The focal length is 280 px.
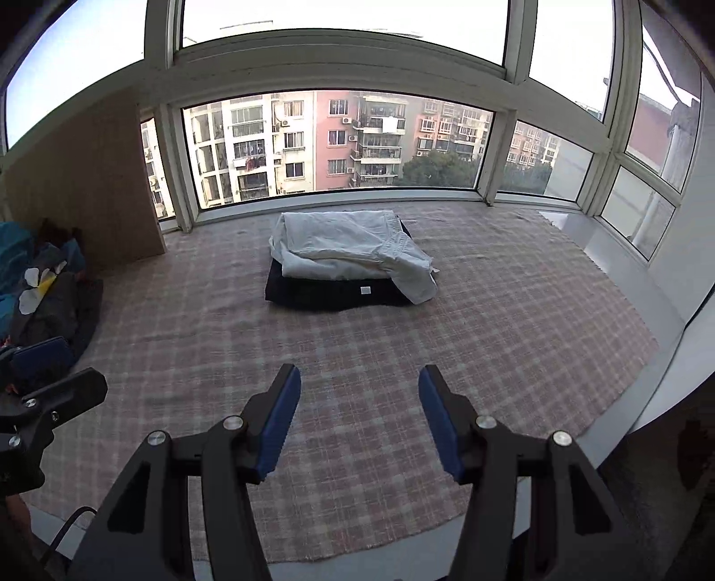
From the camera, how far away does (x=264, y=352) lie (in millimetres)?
376

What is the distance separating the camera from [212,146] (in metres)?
0.53

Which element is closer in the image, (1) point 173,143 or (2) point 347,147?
(1) point 173,143

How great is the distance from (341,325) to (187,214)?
1.618 ft

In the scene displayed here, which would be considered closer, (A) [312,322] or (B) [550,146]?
(A) [312,322]

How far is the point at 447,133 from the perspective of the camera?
2.146 feet

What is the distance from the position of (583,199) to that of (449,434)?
1.46 metres

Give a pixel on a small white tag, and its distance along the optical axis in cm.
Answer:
(365,291), 45.2 cm

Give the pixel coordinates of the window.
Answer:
[335,140]

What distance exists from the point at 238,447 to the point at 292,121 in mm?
676

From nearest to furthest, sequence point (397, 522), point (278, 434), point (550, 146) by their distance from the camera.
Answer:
point (278, 434)
point (397, 522)
point (550, 146)

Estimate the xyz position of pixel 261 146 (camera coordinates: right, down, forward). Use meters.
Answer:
(-0.238, -0.367, 0.569)

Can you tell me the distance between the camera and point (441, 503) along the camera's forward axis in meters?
0.24

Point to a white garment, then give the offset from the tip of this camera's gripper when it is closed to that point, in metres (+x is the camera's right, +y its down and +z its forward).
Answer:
[349, 250], offset (-0.017, -0.115, 0.337)

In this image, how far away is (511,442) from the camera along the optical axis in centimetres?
6.7

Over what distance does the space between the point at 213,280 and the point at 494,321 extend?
1.716 feet

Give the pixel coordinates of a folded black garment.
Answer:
(331,293)

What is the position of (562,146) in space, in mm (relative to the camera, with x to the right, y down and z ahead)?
(813, -600, 744)

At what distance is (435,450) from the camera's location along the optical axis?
0.29 metres

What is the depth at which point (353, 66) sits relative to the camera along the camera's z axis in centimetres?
43.6

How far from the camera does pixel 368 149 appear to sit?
0.65 meters
